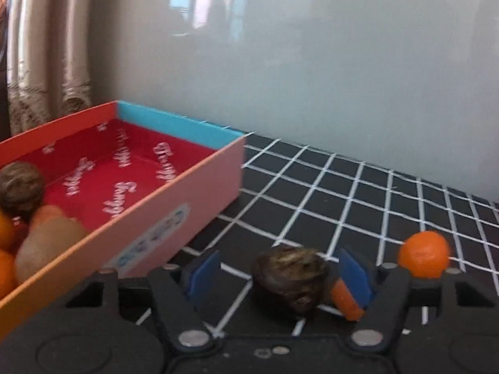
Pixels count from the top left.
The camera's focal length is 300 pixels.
Prompt: If I'm looking through this camera, how far away is the kiwi at x=50, y=248?
A: 19.9 centimetres
B: 6.1 centimetres
C: 11.0 centimetres
Response: C

Prompt: What distance separates the dark brown wrinkled fruit at x=291, y=281 from the camera?
A: 6.5 centimetres
B: 4.2 centimetres
C: 10.1 centimetres
D: 15.7 centimetres
Response: D

Prompt: Can you estimate how far the red tray at x=151, y=200 is from the dark brown wrinkled fruit at x=291, y=281?
A: 8.8 centimetres
B: 26.5 centimetres
C: 5.0 centimetres
D: 15.3 centimetres
Response: A

